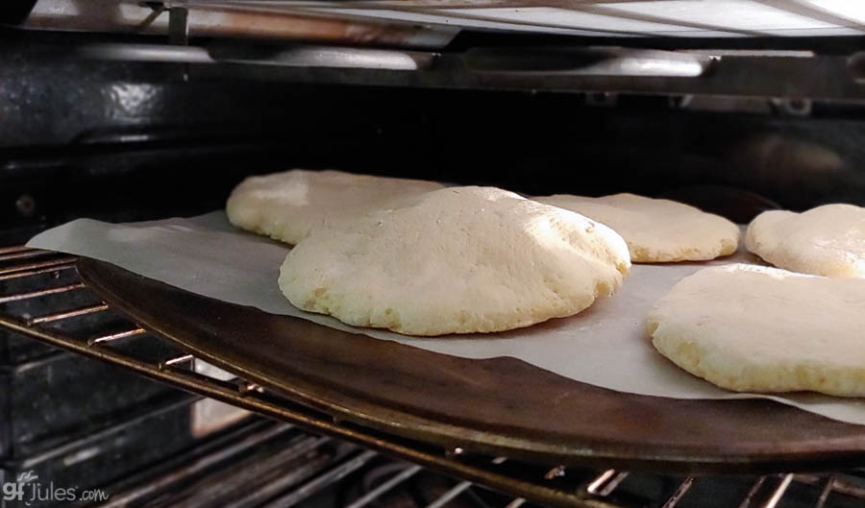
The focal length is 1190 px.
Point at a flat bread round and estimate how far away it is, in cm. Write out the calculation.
Position in the image: (455, 265)
Edge pixels: (282, 274), (628, 256)
Size in the image = √((628 - 282)² + (274 - 256)²) = 346 px
Actual size ≈ 13.5 cm
Distance from the camera = focal length · actual size / size in the image = 1190 · 13.5 / 346 = 46.4 cm
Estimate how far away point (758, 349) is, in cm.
40.0
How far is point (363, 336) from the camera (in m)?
0.441
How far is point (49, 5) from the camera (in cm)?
51.2
